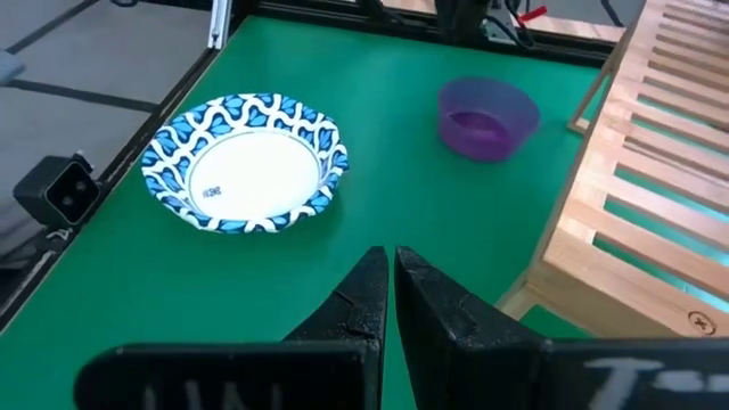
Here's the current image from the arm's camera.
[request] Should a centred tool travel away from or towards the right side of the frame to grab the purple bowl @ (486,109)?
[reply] towards
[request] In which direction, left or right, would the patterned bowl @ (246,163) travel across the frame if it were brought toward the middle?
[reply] right
